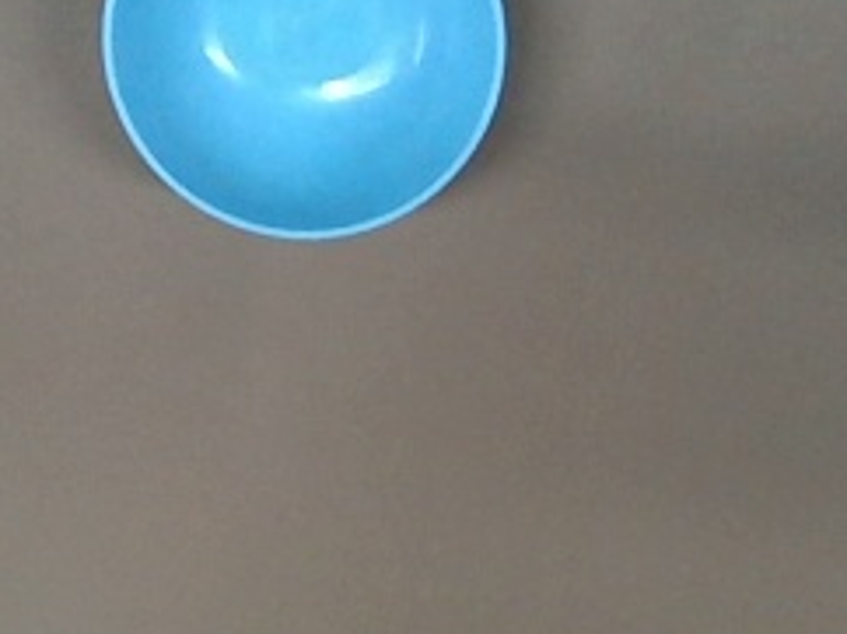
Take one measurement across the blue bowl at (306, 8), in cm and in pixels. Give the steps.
Physical size ≈ 13.6 cm
Opposite edges: (103, 40), (505, 40)
Apparent size = 505 - 103 = 402 px
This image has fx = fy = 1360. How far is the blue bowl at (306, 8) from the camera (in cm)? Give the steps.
Distance = focal length · physical size / apparent size = 1360 · 13.6 / 402 = 46.0 cm
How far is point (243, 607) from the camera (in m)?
0.621
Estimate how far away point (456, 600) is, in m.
0.611
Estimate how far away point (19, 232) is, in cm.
54.9
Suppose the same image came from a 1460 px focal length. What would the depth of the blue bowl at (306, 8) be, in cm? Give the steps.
Distance = focal length · physical size / apparent size = 1460 · 13.6 / 402 = 49.4 cm
